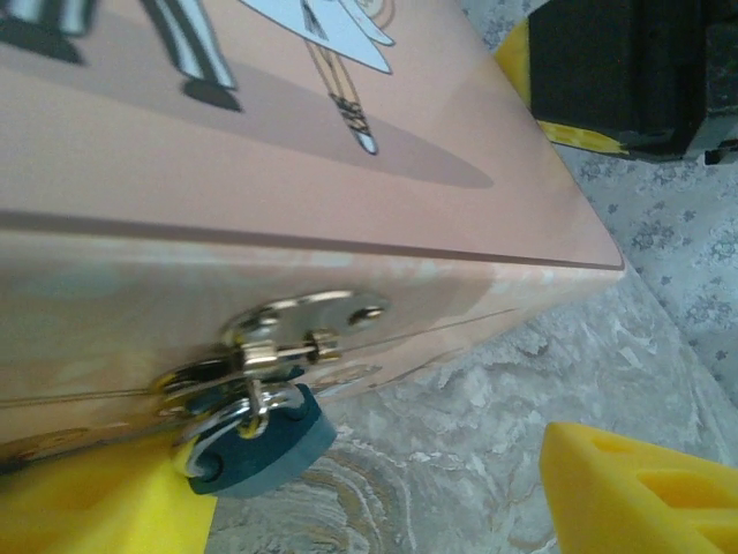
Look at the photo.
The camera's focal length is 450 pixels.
Q1. how far left-right is the hasp located at (302, 324) relative to the hand
Report lengths in centimeters. A rough figure will do.
A1. Left 1cm

Q2. Across and up/down, how far is the padlock located at (264, 446) from where the TCP is pointing in centimeters? A rough figure will do.
A2. Left 2cm, up 2cm

